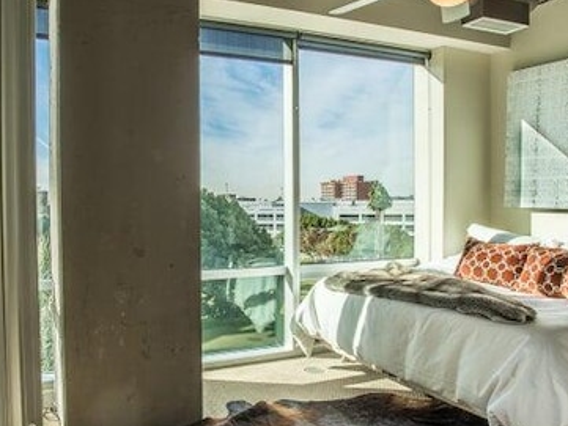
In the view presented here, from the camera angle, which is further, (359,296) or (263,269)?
(263,269)

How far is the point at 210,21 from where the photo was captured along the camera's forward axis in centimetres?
436

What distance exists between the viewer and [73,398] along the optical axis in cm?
286

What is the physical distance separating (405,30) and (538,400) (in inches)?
122

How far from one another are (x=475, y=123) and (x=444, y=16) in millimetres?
1813

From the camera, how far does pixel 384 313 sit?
3661 mm

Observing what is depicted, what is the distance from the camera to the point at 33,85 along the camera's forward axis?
9.52 ft

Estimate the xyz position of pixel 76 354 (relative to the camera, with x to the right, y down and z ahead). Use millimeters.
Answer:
(-1050, 716, 2877)

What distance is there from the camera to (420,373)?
10.8 ft

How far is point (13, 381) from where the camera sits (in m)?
2.76

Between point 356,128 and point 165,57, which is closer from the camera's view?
point 165,57

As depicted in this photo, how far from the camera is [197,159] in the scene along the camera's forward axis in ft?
10.5

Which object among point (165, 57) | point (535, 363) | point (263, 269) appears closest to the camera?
point (535, 363)

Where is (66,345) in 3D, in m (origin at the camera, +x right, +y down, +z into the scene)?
(-1.09, 0.66, 2.86)

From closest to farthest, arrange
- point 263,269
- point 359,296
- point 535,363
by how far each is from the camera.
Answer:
point 535,363 → point 359,296 → point 263,269

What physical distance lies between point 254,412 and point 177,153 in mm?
1562

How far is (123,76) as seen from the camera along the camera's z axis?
9.89 ft

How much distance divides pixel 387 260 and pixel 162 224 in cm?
265

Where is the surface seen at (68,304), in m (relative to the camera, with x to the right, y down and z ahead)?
(-1.08, 0.46, 2.86)

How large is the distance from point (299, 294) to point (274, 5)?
220 centimetres

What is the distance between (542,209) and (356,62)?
1.96 metres

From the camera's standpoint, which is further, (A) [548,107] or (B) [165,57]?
(A) [548,107]

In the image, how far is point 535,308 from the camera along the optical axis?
323cm
